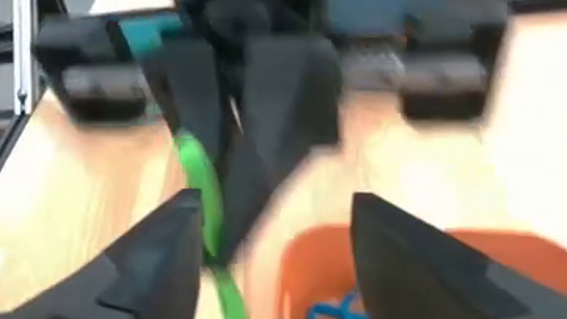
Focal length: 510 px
Query: Estimate depth: point (179,315).
A. 8 cm
B. 5 cm
Result: A
Query: What's the depth of point (380,305) in this frame?
A. 9 cm
B. 2 cm
C. 5 cm
D. 1 cm
Result: A
Query: What's the spatial distance between point (102,216) and point (36,244)?
A. 9 cm
B. 14 cm
C. 5 cm
D. 3 cm
Result: C
